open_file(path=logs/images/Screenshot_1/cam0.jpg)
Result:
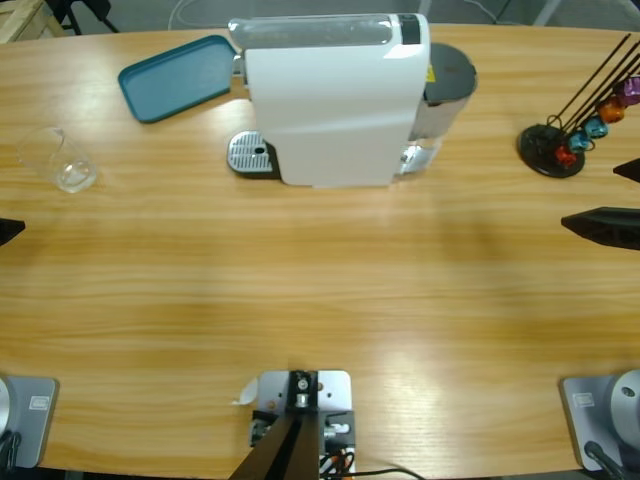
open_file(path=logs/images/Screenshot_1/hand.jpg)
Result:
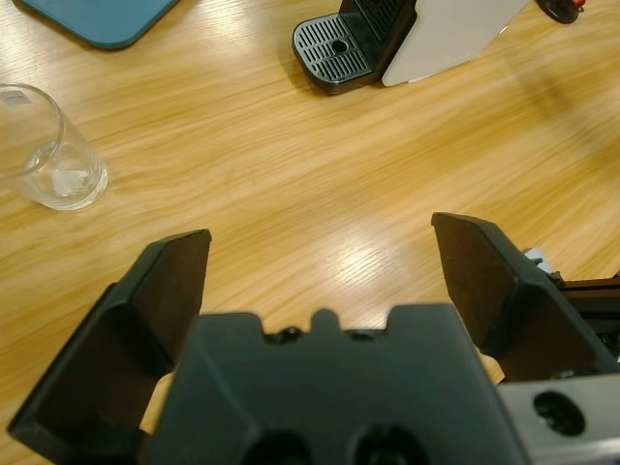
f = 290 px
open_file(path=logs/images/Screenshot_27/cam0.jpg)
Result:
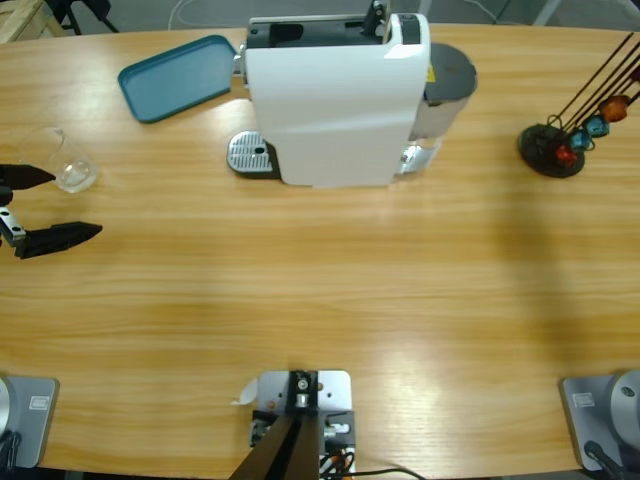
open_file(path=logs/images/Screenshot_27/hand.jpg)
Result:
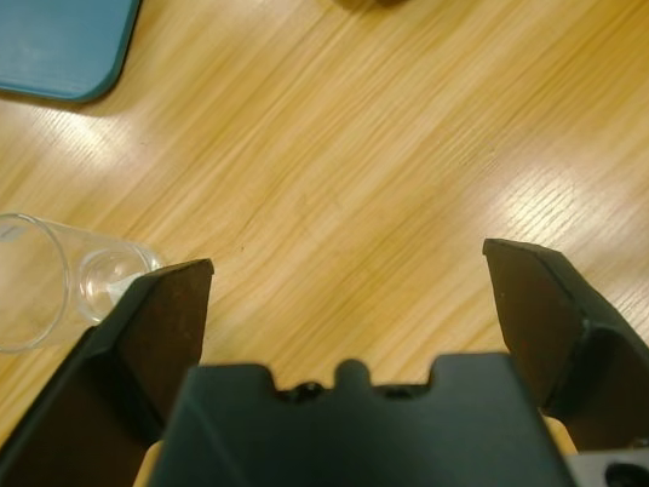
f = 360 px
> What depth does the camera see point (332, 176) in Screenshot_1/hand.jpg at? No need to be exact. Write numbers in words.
Three hundred thirty millimetres.
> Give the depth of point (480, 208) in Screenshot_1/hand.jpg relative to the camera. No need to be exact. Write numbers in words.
Three hundred seventy-four millimetres.
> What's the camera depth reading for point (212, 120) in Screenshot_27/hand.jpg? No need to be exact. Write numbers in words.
Two hundred seventy-five millimetres.
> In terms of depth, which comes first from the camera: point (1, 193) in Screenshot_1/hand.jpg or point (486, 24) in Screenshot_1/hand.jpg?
Point (1, 193) in Screenshot_1/hand.jpg.
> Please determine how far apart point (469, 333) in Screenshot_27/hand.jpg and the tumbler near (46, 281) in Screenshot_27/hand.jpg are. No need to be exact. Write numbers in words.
Two hundred ninety-seven millimetres.
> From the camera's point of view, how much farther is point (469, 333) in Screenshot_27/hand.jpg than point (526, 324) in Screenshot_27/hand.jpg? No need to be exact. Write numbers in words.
One hundred twenty-eight millimetres.
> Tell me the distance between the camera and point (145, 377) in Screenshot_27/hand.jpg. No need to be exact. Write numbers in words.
Eighty millimetres.
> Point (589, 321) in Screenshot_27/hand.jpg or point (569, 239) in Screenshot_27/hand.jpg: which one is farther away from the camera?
Point (569, 239) in Screenshot_27/hand.jpg.
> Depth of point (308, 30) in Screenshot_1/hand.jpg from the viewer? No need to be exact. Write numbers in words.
Three hundred twenty-five millimetres.
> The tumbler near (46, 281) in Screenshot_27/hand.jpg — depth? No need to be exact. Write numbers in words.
Two hundred sixty-nine millimetres.
